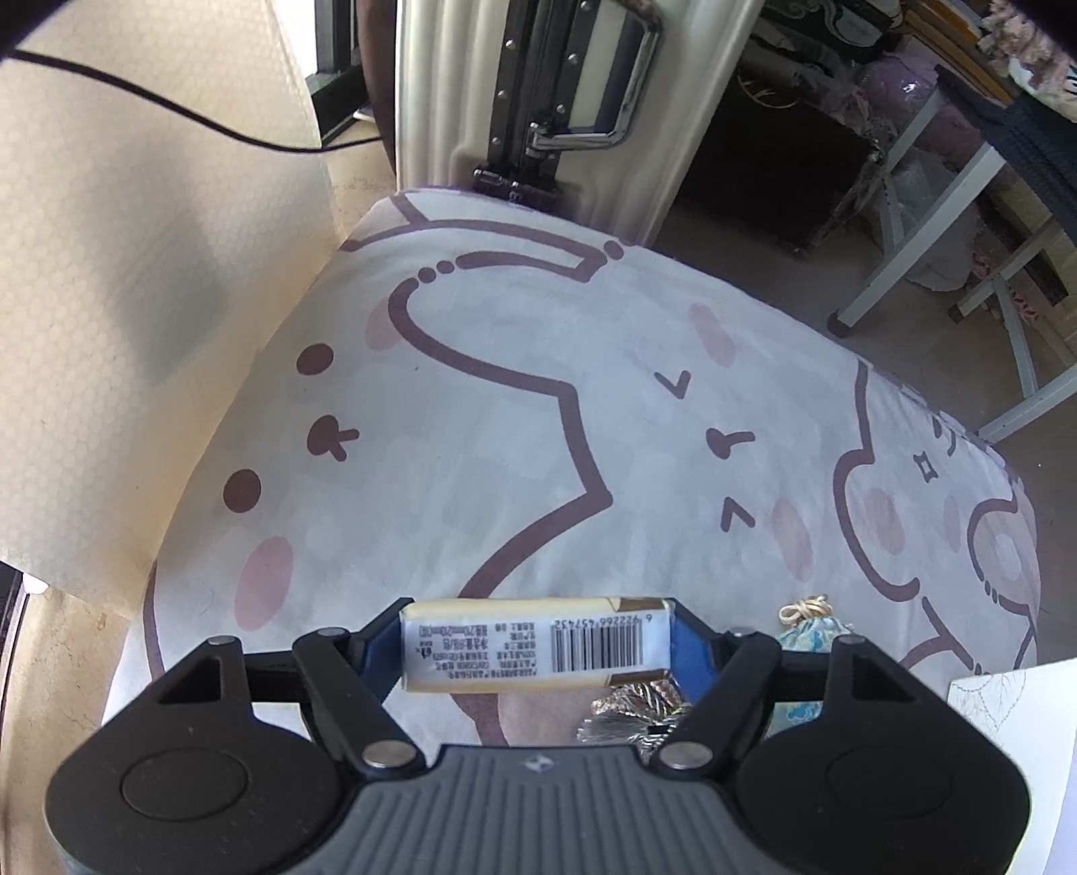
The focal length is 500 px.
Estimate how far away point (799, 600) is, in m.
0.259
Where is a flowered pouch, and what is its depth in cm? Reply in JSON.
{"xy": [812, 630], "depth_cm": 21.7}
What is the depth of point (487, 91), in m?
0.266
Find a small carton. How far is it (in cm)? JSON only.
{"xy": [537, 645], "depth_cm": 12.6}
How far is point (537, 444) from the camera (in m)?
0.267
